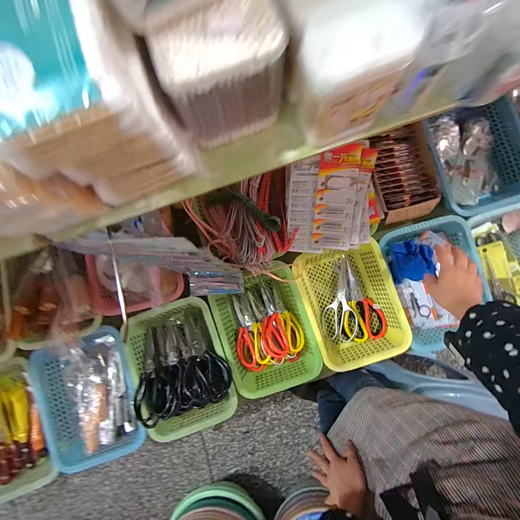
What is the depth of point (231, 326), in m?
0.628
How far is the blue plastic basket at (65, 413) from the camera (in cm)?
64.2
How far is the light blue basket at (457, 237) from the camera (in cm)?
63.8
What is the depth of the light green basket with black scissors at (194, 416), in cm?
62.7
